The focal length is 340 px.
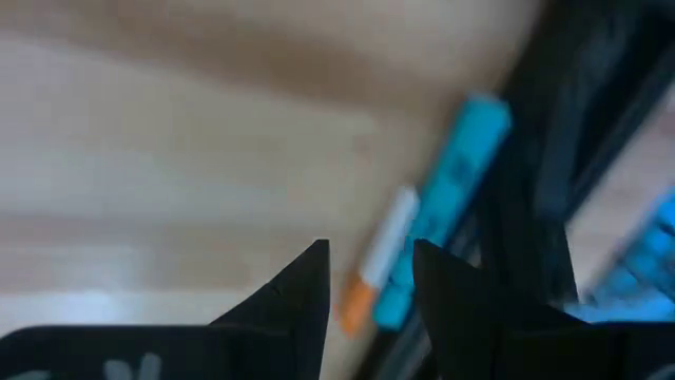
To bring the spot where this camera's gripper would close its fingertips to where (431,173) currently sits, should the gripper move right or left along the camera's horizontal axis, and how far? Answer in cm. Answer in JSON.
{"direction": "right", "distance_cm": 3.1}

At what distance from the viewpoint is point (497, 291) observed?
0.069m

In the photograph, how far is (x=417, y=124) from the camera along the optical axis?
140mm

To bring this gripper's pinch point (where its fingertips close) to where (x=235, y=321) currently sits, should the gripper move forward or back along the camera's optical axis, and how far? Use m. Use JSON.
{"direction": "back", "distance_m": 0.051}

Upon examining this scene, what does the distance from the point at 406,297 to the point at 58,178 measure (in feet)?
0.503

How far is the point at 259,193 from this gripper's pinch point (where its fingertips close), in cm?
5.3

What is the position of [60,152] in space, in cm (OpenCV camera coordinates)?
(-8.7, -1.2, 10.6)

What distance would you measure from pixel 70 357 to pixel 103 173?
9.5cm

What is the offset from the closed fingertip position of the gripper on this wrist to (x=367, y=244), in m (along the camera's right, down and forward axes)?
(0.003, 0.008, 0.061)

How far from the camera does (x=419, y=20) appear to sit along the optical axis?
0.117 m

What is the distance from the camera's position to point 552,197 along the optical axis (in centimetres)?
13.2

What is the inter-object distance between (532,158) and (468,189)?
2.7 centimetres

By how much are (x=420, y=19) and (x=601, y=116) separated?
0.304 ft

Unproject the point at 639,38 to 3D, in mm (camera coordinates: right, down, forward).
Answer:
(113, -58, 127)

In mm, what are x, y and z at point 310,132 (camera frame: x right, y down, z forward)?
(-11, -22, 128)

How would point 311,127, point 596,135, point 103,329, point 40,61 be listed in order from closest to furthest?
point 103,329, point 40,61, point 311,127, point 596,135

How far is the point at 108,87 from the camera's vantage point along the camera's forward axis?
0.100m

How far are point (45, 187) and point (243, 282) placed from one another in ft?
0.271

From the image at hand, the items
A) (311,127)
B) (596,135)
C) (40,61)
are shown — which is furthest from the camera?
(596,135)

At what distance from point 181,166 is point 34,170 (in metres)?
0.043

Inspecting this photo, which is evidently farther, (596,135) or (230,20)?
(596,135)

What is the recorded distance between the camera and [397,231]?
0.159 metres

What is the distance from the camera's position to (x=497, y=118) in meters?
0.134

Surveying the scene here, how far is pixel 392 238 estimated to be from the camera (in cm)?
16.0

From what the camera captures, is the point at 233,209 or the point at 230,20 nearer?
the point at 230,20

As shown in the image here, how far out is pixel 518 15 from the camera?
127mm

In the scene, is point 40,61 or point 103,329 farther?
point 40,61
